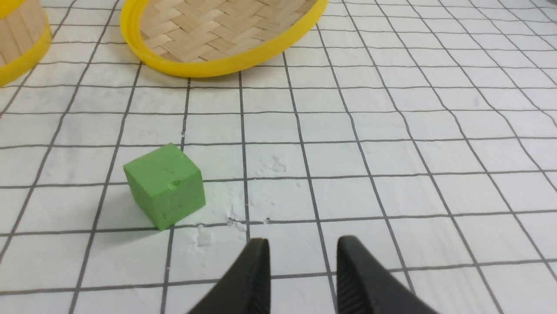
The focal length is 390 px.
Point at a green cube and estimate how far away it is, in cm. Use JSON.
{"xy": [165, 185], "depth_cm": 22.9}
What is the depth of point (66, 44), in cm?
40.2
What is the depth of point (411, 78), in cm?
39.5
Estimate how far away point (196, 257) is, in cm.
23.5
